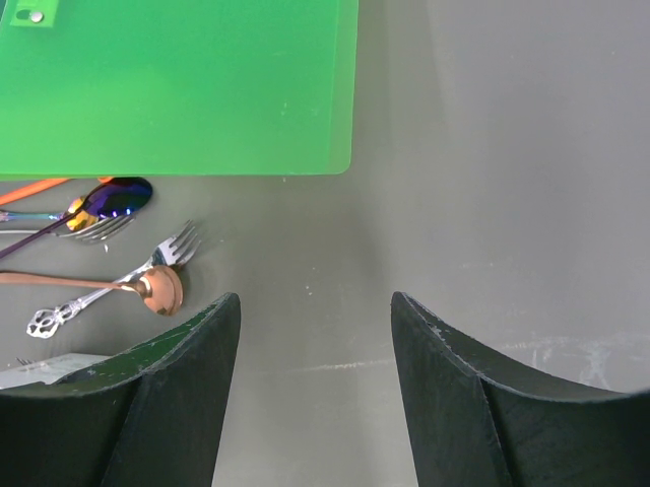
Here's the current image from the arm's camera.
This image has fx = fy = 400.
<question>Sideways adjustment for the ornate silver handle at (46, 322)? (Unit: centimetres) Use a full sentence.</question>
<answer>The left/right displacement of the ornate silver handle at (46, 322) relative to the tool tip is 24.4 cm to the left.</answer>
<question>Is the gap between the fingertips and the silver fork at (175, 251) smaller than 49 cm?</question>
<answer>Yes</answer>
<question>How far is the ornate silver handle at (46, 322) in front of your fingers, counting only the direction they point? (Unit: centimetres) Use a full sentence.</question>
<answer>The approach-axis offset between the TCP and the ornate silver handle at (46, 322) is 9.4 cm.</answer>
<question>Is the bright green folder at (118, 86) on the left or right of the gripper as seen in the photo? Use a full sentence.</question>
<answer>With the gripper as reference, the bright green folder at (118, 86) sits to the left.</answer>
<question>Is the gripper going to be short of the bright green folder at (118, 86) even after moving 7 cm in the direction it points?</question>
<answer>Yes</answer>
